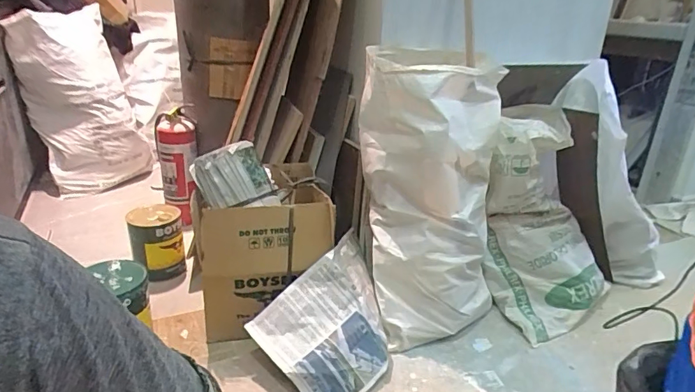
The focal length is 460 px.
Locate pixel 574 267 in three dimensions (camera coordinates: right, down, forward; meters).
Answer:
(0.674, 0.213, 1.378)

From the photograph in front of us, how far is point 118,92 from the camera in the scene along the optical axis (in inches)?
78.27

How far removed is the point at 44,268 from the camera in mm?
216

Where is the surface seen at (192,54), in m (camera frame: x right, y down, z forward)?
(-0.539, -0.492, 1.614)

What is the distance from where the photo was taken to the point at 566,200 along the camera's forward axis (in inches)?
59.38

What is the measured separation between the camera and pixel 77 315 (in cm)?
22.3

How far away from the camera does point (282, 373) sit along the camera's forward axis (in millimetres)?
1079

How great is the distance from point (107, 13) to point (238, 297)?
62.56 inches

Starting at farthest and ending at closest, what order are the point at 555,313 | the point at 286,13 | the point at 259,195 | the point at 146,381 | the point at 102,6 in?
the point at 102,6 → the point at 286,13 → the point at 555,313 → the point at 259,195 → the point at 146,381

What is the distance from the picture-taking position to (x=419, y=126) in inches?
44.69

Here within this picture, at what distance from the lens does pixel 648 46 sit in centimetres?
230.9

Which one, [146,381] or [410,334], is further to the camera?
[410,334]

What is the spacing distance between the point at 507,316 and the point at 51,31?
1885 mm

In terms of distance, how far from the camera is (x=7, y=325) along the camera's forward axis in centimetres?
19.5

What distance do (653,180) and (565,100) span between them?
115.9cm

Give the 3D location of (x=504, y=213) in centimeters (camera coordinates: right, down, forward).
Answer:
(46.9, 5.2, 138.3)

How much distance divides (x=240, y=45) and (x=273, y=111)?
10.22 inches

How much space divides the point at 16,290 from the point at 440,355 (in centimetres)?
118.4

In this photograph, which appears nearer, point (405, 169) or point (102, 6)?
point (405, 169)

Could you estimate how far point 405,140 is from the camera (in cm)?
117.8

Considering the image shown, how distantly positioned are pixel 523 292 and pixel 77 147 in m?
1.808

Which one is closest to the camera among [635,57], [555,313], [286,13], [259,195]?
[259,195]
